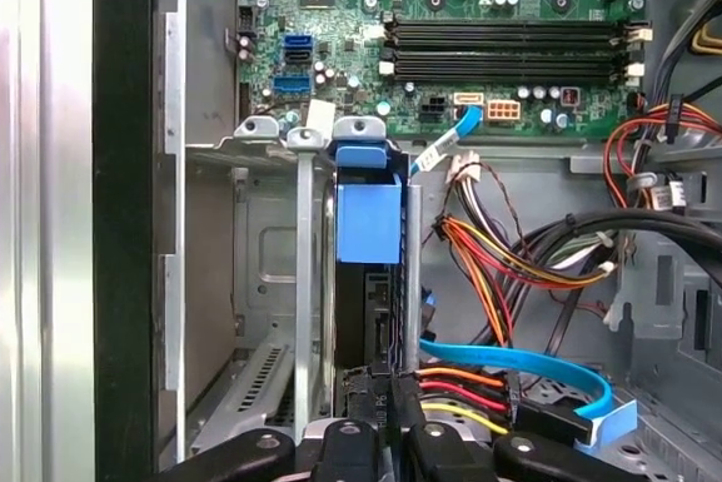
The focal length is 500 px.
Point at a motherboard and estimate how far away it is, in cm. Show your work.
Pixel: (407, 14)
Edge pixels: (239, 20), (642, 20)
Span in the image = 642 − 239 = 403 px
Physical span ≈ 24.1 cm
Depth = focal length × physical span ÷ span in the image = 500 × 24.1 ÷ 403 = 29.9 cm
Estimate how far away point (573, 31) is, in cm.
29.4
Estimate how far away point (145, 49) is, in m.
0.15
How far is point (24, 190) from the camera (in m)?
0.34
